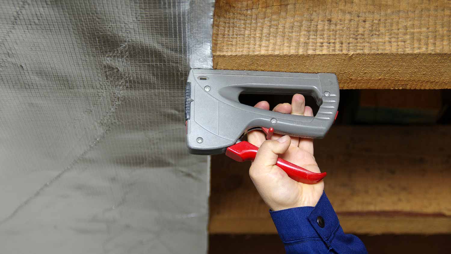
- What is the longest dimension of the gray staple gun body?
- Around 0.168 m
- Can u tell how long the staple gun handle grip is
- Around 0.112 m
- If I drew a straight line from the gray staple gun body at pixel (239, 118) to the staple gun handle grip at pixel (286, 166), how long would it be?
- Around 0.082 m
